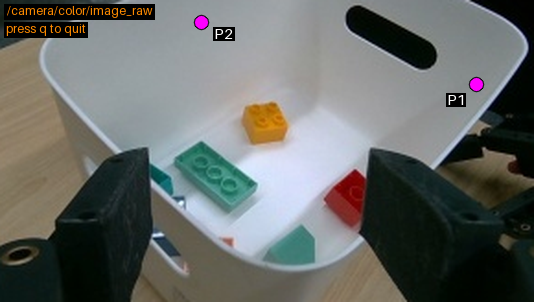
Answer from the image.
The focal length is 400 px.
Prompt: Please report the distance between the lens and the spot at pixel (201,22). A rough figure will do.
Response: around 28 centimeters

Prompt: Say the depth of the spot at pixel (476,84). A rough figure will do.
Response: around 30 centimeters

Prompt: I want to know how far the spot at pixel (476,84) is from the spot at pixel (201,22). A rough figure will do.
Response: around 20 centimeters

